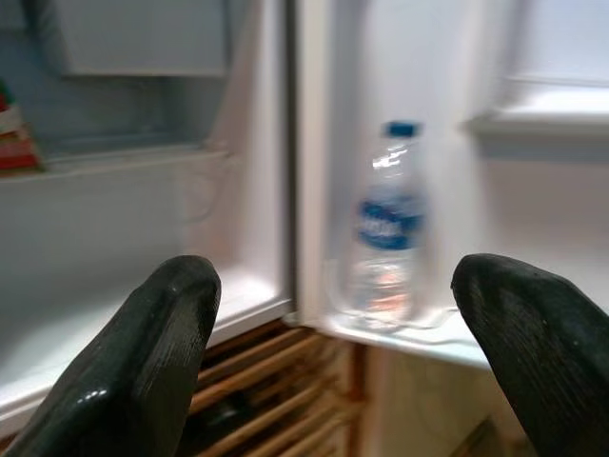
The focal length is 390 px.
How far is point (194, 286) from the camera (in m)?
0.08
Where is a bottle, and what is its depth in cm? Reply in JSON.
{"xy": [390, 208], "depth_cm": 36.3}
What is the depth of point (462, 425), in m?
0.88
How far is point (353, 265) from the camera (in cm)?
40.9
